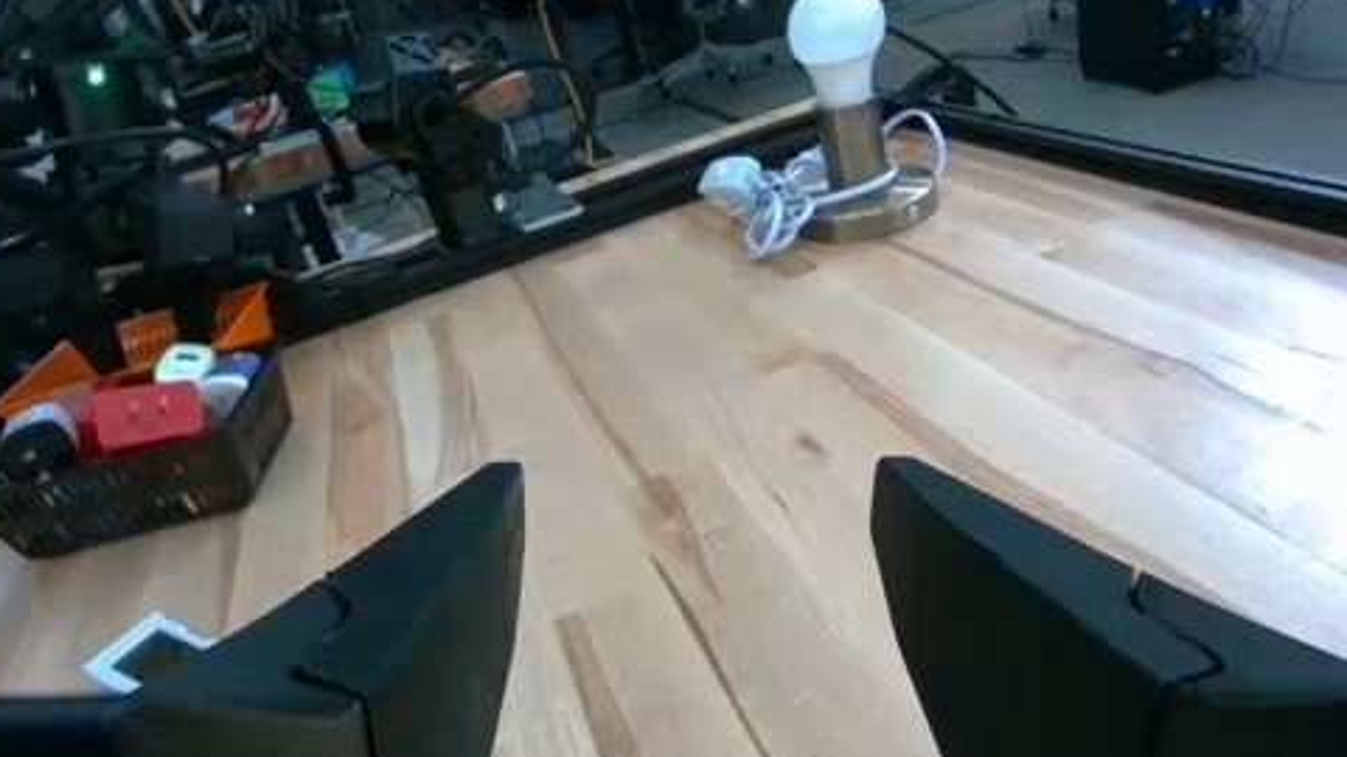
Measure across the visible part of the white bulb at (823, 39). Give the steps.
Actual span ~ 5.8 cm
Opposite edges: (785, 31), (876, 50)
Span in pixels = sqrt((876 - 785)**2 + (50 - 31)**2) = 93 px
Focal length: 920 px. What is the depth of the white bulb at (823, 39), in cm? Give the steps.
Distance from the camera = focal length * actual span / span in pixels = 920 * 5.8 / 93 = 57.4 cm
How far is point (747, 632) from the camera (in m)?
0.307
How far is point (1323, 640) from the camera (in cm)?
24.7
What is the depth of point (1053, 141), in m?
0.616
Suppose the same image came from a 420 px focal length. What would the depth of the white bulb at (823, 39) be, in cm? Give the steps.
Distance from the camera = focal length * actual span / span in pixels = 420 * 5.8 / 93 = 26.2 cm
